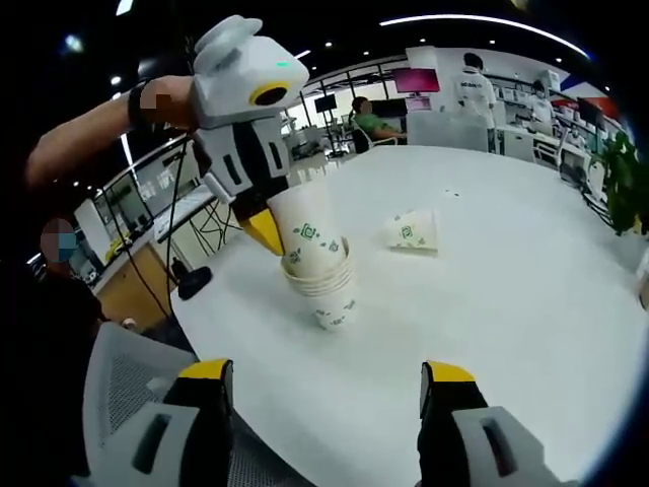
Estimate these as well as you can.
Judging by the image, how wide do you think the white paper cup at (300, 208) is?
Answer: 4.9 cm
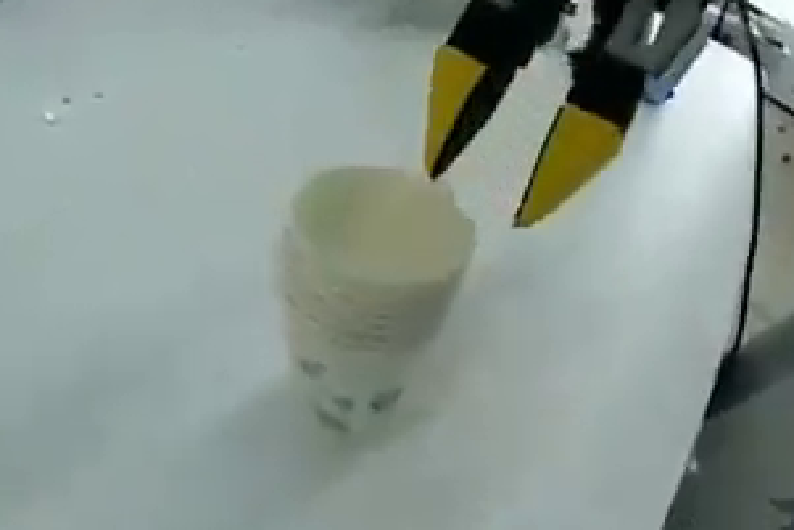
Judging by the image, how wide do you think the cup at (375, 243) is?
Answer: 6.6 cm
